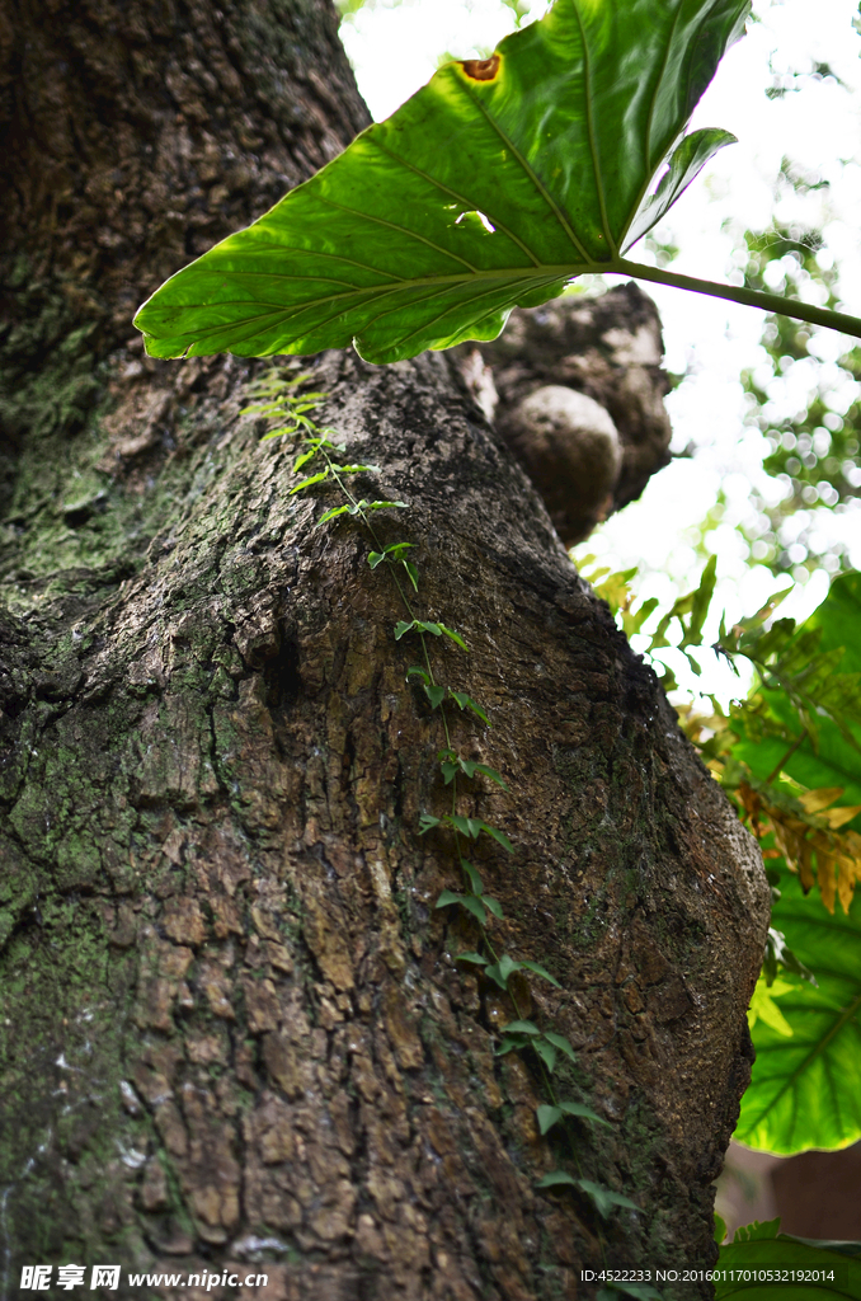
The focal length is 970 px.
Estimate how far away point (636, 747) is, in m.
0.761
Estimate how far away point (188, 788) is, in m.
0.675
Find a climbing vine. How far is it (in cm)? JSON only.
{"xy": [456, 770], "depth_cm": 69.0}
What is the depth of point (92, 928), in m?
0.627
